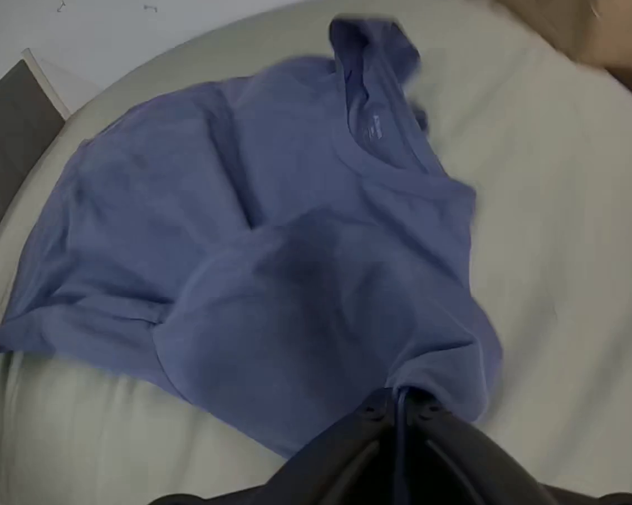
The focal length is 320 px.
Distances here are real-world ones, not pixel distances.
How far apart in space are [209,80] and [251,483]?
53.7 centimetres

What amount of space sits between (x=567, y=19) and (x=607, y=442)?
0.487 m

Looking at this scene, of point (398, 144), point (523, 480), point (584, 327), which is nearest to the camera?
point (523, 480)

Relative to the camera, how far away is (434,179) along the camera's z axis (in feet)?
0.621

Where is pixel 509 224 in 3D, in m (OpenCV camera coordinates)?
(0.120, -0.018, 0.172)

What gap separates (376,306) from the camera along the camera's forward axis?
0.159m

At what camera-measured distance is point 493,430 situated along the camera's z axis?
0.117 meters

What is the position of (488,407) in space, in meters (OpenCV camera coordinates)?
(0.079, 0.076, 0.123)

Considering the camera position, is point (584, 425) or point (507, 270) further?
point (507, 270)

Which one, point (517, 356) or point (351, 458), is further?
point (517, 356)

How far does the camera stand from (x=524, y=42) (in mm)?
309

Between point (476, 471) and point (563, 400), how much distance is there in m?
0.106

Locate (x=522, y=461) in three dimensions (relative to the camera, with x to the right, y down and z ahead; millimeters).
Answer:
(90, 101, 104)

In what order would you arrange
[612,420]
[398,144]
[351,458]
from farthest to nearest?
[398,144] → [612,420] → [351,458]

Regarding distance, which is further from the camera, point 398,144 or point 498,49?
point 498,49

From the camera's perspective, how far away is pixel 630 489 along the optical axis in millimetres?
69

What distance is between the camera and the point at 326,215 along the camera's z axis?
0.663 feet

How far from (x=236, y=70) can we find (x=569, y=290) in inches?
20.65

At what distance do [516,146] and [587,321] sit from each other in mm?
149

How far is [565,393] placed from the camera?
0.367 ft

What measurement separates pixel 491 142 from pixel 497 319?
151mm

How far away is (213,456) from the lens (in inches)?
6.16

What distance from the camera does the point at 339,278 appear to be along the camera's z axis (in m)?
0.178
